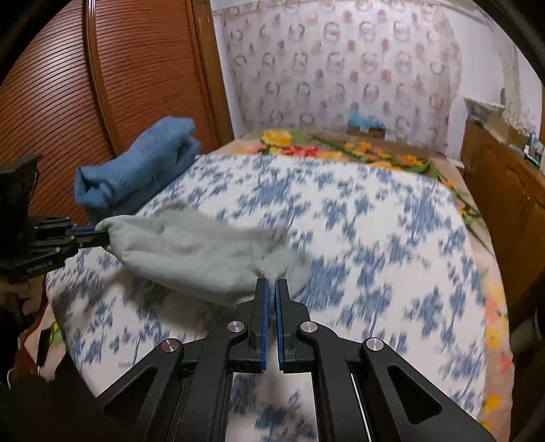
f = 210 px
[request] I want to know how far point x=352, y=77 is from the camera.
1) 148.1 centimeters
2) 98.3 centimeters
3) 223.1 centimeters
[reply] 1) 148.1 centimeters
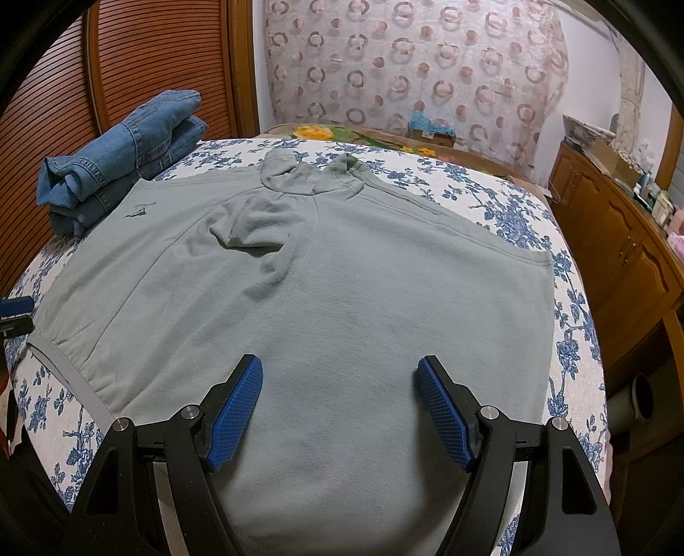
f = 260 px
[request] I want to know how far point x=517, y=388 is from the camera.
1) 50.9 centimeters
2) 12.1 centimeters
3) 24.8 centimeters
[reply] 2) 12.1 centimeters
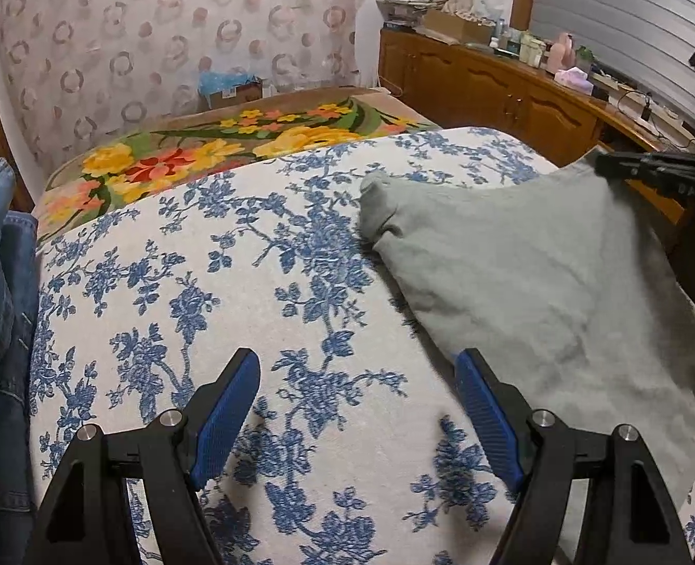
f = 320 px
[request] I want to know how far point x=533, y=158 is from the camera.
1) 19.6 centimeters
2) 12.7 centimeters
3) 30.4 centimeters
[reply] 3) 30.4 centimeters
